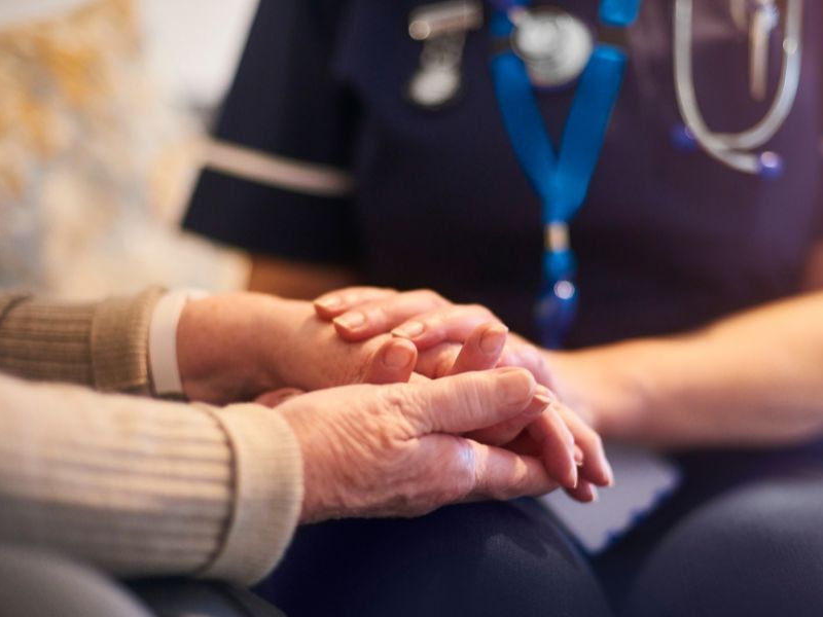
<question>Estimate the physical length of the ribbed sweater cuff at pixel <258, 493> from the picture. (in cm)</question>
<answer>approximately 9.0 centimetres</answer>
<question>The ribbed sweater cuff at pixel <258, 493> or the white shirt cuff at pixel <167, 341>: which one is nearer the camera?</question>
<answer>the ribbed sweater cuff</answer>
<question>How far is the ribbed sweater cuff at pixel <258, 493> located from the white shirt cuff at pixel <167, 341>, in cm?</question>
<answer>approximately 21.1 centimetres</answer>
